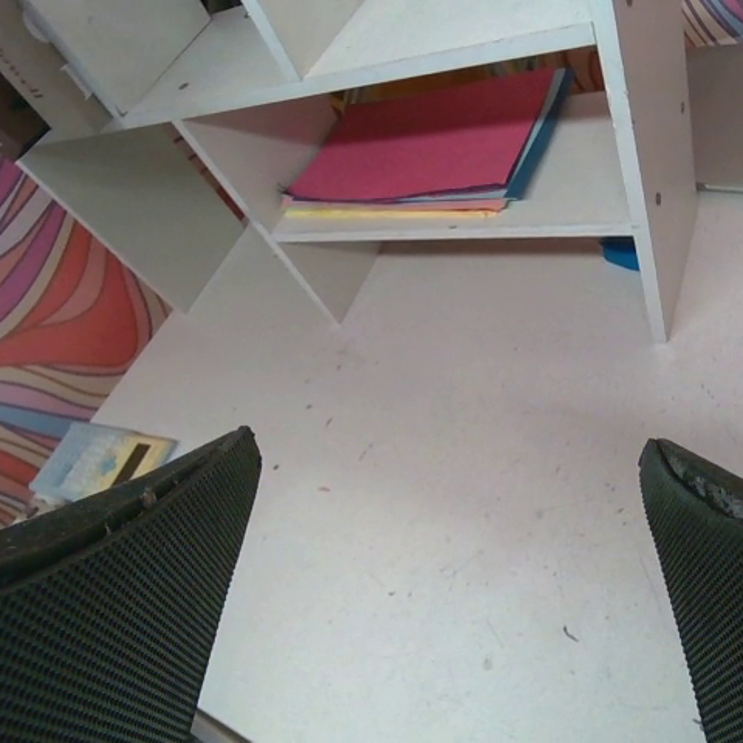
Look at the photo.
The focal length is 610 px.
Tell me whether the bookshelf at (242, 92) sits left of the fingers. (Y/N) Y
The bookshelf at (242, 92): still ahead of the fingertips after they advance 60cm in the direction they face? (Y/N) N
